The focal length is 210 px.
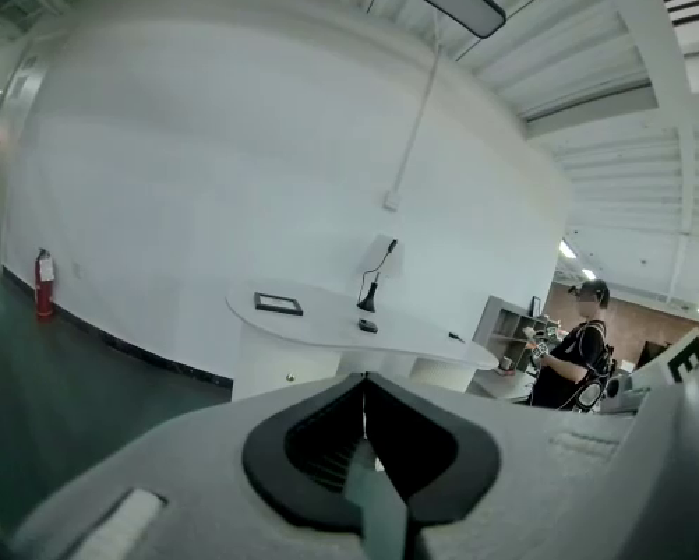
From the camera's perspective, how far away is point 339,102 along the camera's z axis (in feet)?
3.113

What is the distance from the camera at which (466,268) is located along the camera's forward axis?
1.331 meters

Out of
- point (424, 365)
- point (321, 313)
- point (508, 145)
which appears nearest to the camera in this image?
point (321, 313)

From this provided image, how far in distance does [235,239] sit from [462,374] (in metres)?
1.253

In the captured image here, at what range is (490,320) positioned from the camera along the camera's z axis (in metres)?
1.375

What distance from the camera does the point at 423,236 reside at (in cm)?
121.1

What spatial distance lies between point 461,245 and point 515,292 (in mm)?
802

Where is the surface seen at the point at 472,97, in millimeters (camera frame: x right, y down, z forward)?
(879, -1350, 1085)

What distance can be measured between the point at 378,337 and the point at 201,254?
0.955m

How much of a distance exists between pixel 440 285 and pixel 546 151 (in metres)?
1.820

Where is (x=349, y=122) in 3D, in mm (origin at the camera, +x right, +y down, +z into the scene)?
(-13, -861, 985)

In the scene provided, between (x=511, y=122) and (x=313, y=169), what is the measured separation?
1.702 metres

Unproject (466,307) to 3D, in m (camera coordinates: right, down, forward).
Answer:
(0.851, 0.211, 1.398)

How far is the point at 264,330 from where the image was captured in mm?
530

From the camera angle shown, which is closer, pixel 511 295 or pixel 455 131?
pixel 455 131

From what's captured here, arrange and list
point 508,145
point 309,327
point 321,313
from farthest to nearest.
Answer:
point 508,145
point 321,313
point 309,327

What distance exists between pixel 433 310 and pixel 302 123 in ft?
4.482

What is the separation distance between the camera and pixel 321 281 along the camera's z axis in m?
1.134

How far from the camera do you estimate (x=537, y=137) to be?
113.7cm

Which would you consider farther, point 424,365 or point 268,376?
point 424,365

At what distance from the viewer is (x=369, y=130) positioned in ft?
3.334

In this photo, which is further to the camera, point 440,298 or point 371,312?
point 440,298

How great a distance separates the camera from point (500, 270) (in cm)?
141.4
